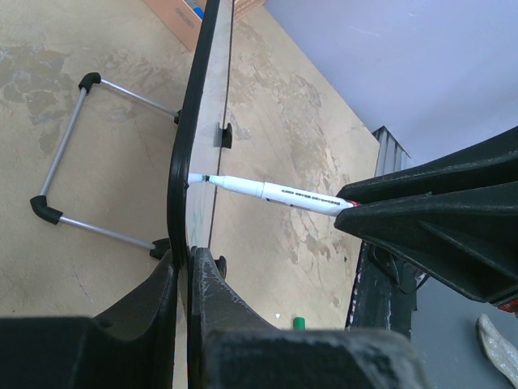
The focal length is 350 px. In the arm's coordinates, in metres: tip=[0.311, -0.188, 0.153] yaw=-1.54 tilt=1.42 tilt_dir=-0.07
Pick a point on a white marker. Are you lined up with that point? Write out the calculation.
White marker: at (324, 204)
Going straight down, the gripper lands at: (88, 321)
Gap right in the image ≈ 0.064 m
Gap up in the image ≈ 0.034 m
Image right, in the arm's axes = (cos(yaw), sin(yaw)) = (cos(-1.54), sin(-1.54)) = (0.031, -1.000)
Image up, in the arm's axes = (-sin(yaw), cos(yaw)) = (1.000, 0.031)
Move = gap right · image right + gap up · image up = 0.064 · (0.031, -1.000) + 0.034 · (1.000, 0.031) = (0.036, -0.063) m
Goal = tip + move = (0.311, -0.188) + (0.036, -0.063) = (0.347, -0.251) m
Distance to move = √(0.036² + (-0.063)²) = 0.073 m
Lined up (within 0.02 m)? 0.073 ≥ 0.02, so no
